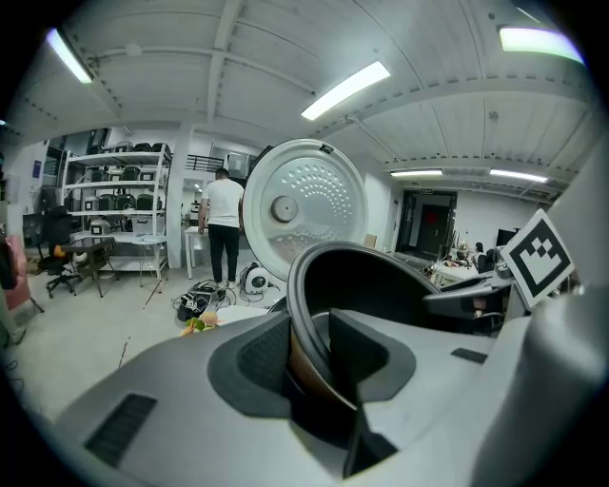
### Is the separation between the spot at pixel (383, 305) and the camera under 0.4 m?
Yes

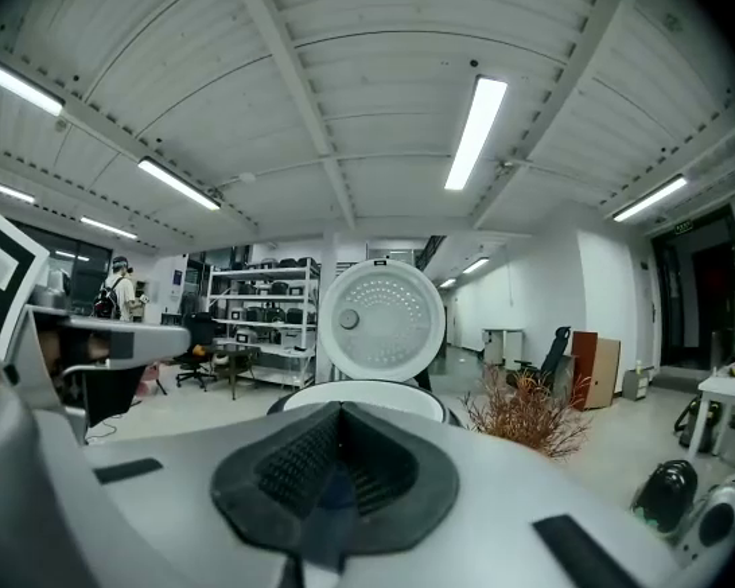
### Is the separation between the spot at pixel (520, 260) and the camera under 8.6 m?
Yes

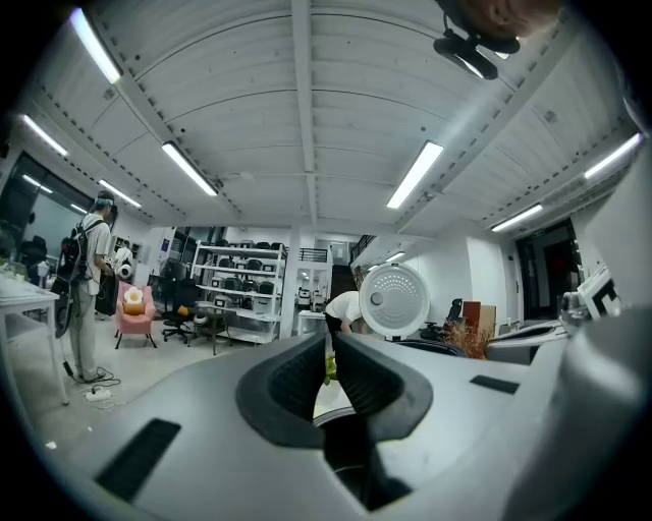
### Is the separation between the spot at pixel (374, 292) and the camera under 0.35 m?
No

